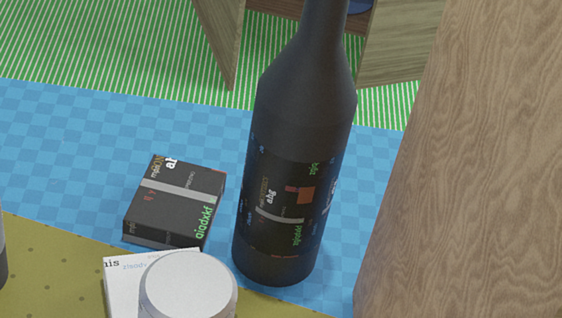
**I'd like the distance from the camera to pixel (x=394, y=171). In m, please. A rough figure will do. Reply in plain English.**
The camera sees pixel (x=394, y=171) at a depth of 0.64 meters.

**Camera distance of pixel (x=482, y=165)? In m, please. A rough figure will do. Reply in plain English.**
The depth at pixel (x=482, y=165) is 0.43 meters.

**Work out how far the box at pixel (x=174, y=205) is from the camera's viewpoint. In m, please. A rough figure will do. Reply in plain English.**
Seen from the camera, the box at pixel (x=174, y=205) lies at a depth of 0.76 meters.

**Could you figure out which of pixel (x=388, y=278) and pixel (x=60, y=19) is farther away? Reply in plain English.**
Comparing pixel (x=388, y=278) with pixel (x=60, y=19), the object at greater depth is pixel (x=60, y=19).

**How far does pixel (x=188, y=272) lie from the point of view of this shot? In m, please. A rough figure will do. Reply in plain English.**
The image puts pixel (x=188, y=272) at a depth of 0.59 meters.

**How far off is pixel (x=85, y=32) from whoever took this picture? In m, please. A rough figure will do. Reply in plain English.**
The camera's distance to pixel (x=85, y=32) comes out to 2.37 meters.

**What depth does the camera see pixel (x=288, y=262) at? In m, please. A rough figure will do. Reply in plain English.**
The distance from the camera to pixel (x=288, y=262) is 0.72 meters.

